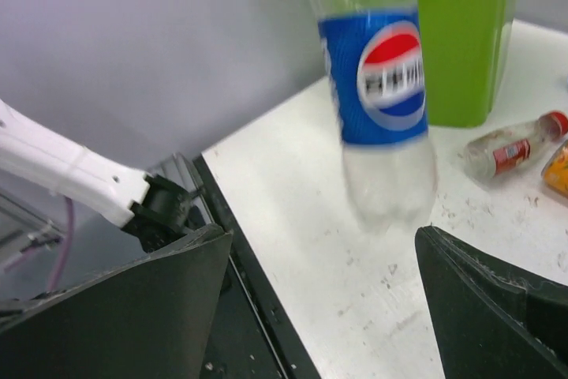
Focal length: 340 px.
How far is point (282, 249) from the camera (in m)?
0.517
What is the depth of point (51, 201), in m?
0.673
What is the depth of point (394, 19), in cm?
16.3
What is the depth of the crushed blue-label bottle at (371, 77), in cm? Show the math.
Physical size ≈ 4.9 cm
Edge pixels: (330, 82), (423, 73)
Size in pixels = √((423 - 330)² + (82 - 73)²) = 93 px
Distance = focal length · physical size / size in pixels = 340 · 4.9 / 93 = 17.9 cm
